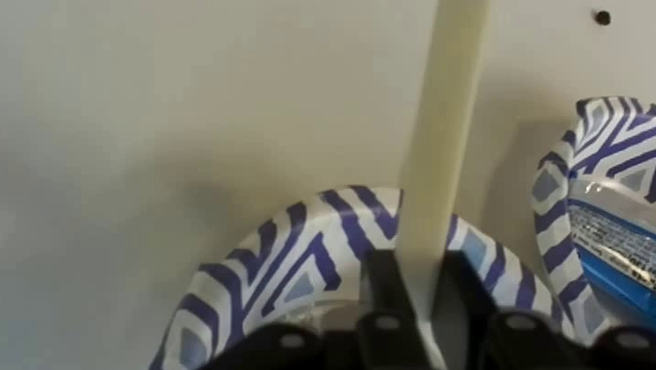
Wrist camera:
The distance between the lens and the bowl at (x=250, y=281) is 17.8 cm.
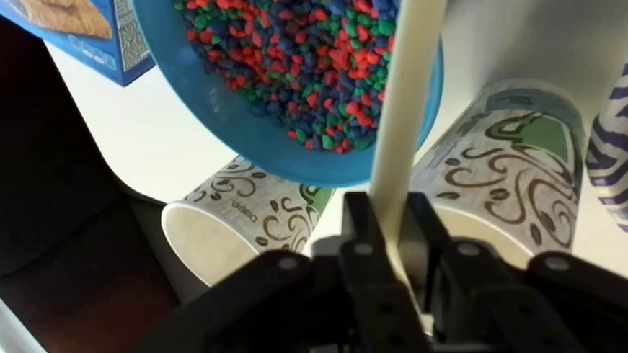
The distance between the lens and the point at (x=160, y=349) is 9.1 cm.
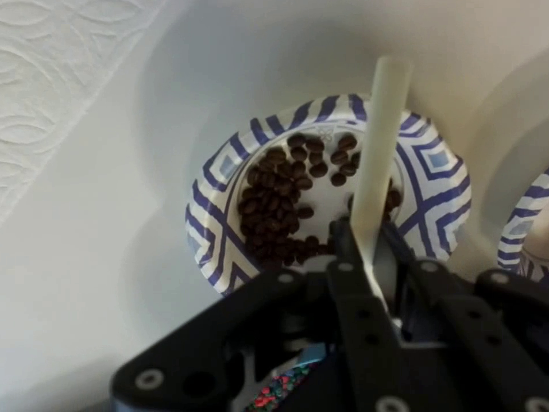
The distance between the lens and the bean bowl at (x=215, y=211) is 21.4 cm.
